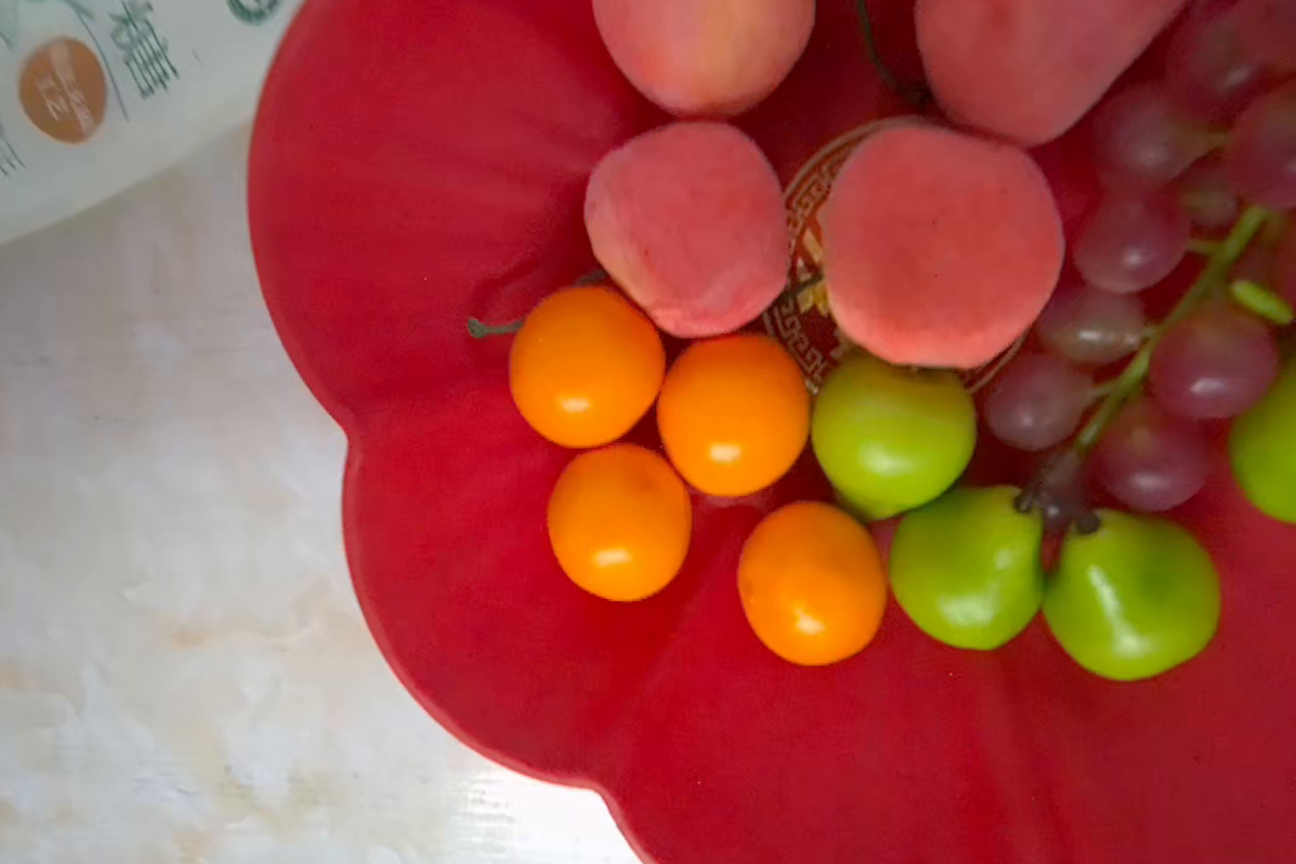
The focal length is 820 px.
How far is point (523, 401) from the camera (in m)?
0.175
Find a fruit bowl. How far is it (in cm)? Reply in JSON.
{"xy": [1247, 805], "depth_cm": 15.0}
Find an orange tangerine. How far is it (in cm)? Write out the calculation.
Location: (734, 403)
Edges: (661, 432), (808, 398)
Span in pixels = √((808 − 661)² + (432 − 398)²) = 151 px
Real span ≈ 3.1 cm
Distance from the camera = focal length × real span / span in pixels = 820 × 3.1 / 151 = 16.8 cm
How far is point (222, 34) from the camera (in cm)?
20.3
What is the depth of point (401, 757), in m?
0.248
